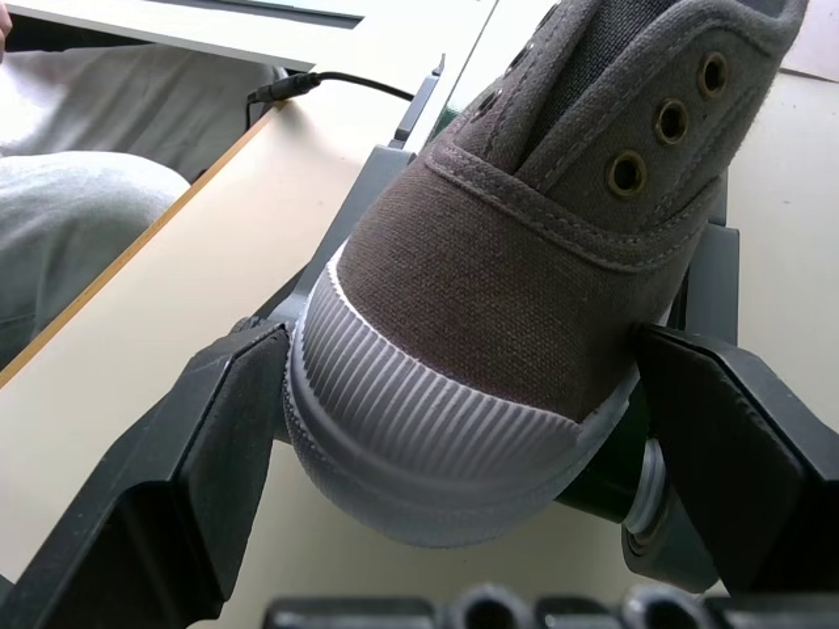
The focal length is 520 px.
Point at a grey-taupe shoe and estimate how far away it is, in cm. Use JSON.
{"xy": [462, 372], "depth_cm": 8.5}
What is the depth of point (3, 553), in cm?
16.3
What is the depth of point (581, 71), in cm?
8.1
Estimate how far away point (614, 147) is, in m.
0.080
